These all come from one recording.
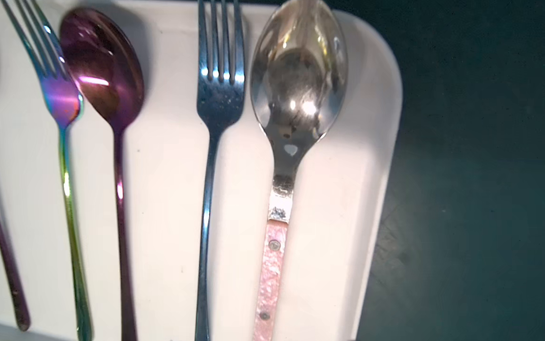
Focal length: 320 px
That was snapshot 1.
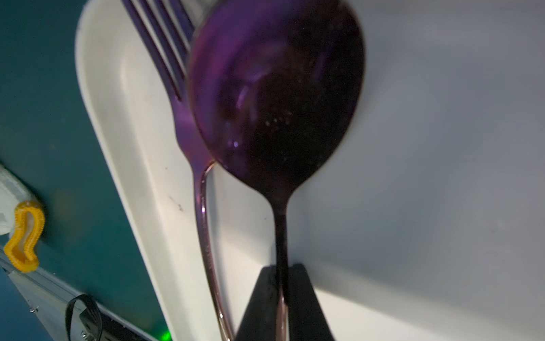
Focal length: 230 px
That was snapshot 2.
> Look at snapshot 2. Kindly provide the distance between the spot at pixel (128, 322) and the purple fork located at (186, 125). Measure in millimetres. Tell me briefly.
approx 212 mm
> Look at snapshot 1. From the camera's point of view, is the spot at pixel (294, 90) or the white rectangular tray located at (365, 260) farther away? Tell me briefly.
The white rectangular tray located at (365, 260) is the more distant one.
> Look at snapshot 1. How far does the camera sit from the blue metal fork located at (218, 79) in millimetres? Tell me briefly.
Looks like 153 mm.
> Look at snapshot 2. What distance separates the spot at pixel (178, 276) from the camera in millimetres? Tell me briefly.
The camera is 136 mm from the spot at pixel (178, 276).
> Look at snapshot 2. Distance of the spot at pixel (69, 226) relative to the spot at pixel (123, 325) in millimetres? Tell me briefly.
About 104 mm, straight-line.
